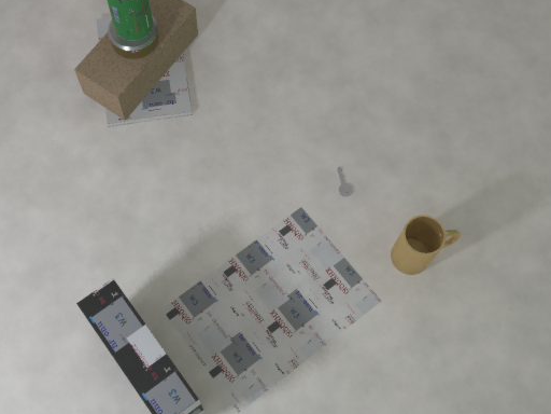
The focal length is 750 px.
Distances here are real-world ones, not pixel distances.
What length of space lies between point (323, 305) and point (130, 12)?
56.6 cm

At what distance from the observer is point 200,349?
47.79 inches

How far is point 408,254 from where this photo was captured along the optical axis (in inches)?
47.14

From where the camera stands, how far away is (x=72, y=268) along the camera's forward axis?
125.4 cm

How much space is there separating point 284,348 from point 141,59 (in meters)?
0.546

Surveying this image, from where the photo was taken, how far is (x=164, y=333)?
1.221 metres

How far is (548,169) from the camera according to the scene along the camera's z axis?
1.353m

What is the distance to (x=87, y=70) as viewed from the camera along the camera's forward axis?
1282 millimetres

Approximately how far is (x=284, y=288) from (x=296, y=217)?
128 mm

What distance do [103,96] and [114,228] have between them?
9.09 inches

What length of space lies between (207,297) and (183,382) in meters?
0.231

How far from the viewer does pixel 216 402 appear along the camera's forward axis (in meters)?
1.185

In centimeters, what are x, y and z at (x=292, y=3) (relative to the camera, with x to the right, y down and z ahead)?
(3.2, -39.0, 146.1)

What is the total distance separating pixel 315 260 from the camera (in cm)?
127.6

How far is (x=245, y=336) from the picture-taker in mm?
1225

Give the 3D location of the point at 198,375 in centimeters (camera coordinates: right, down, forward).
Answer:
(-12.3, 27.0, 119.9)

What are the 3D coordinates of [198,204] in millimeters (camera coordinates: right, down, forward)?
(-134, -5, 1305)
